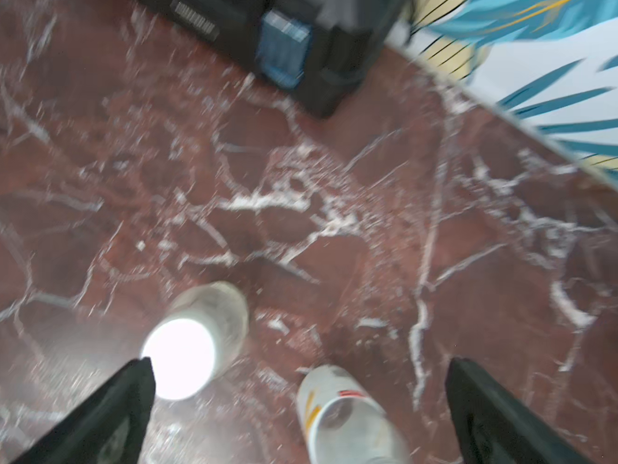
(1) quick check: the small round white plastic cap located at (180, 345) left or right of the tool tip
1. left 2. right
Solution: 1.
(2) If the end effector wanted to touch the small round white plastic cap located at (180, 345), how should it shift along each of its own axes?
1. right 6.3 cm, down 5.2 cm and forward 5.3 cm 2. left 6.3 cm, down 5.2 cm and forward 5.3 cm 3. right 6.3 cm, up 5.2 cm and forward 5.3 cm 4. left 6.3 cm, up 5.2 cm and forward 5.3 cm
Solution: 2.
